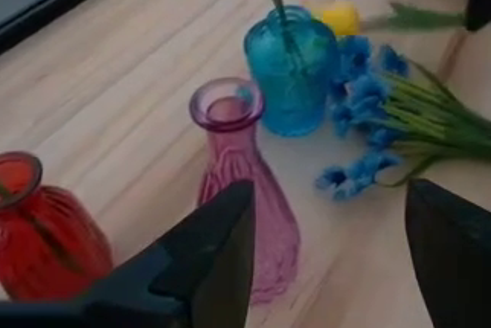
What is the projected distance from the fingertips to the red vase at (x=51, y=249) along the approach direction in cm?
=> 12.5 cm
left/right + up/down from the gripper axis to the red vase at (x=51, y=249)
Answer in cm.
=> 13.8 cm left, 9.9 cm down
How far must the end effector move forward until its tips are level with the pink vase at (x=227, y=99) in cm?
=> 12.1 cm
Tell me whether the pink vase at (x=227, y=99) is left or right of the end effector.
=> left
